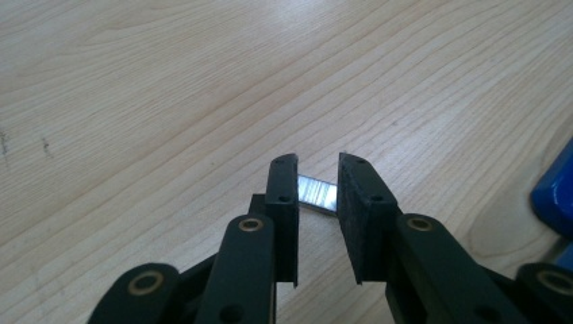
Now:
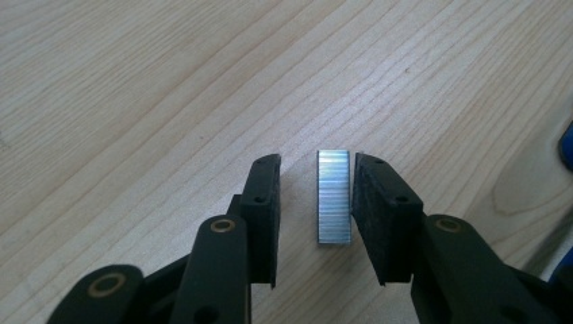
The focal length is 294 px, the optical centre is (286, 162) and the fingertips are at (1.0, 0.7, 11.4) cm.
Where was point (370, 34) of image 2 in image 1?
[365, 92]
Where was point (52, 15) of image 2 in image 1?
[111, 60]
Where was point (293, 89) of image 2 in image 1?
[296, 131]
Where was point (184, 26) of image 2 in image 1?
[213, 75]
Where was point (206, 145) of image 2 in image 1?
[215, 169]
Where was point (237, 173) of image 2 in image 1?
[240, 195]
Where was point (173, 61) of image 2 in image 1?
[199, 100]
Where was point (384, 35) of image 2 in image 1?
[377, 94]
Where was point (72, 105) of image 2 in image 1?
[110, 129]
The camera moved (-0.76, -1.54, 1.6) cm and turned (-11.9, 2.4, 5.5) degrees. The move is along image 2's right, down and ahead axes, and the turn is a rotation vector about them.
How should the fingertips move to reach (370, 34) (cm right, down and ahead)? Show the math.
Same point in image 1: (365, 92)
Lens distortion: small
Corrected for the turn = (365, 92) rotated by (11.9, -2.4, -5.5) degrees = (347, 17)
Shift in x = 347 - 370 = -23 px
Pixels from centre = 347 - 286 = 61 px
Depth = (focal length * move right - pixels from centre * move ahead) / shift = (294 * (-0.76) - 61 * 1.6) / (-23) = (-223.44 - 97.6) / (-23) = -321.04 / (-23) = 14.0 cm
Right of the camera = (x - centre x) * depth / focal length = (370 - 286) * 14.0 / 294 = 4.0 cm
Down from the camera = (y - centre y) * depth / focal length = (34 - 162) * 14.0 / 294 = -6.1 cm
From the fingertips = (right, down, depth) - fingertips = (4.0, -6.1, 14.0) - (1.0, 0.7, 11.4) = (3.0, -6.8, 2.6) cm
Would the fingertips close on that exact spot? no
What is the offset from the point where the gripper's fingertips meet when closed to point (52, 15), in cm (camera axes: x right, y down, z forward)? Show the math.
Same point in image 1: (111, 60)
Lens distortion: small
Corrected for the turn = (111, 60) rotated by (11.9, -2.4, -5.5) degrees = (62, 2)
Shift in y = 2 - 15 = -13 px
Pixels from centre = 2 - 162 = -160 px
Depth = (focal length * move down - pixels from centre * move ahead) / shift = (294 * (-1.54) - (-160) * 1.6) / (-13) = (-452.76 - (-256)) / (-13) = -196.76 / (-13) = 15.1 cm
Right of the camera ~ -12.2 cm
Down from the camera ~ -7.6 cm
From the fingertips = (right, down, depth) - fingertips = (-12.2, -7.6, 15.1) - (1.0, 0.7, 11.4) = (-13.2, -8.3, 3.7) cm
Would the fingertips close on that exact spot? no
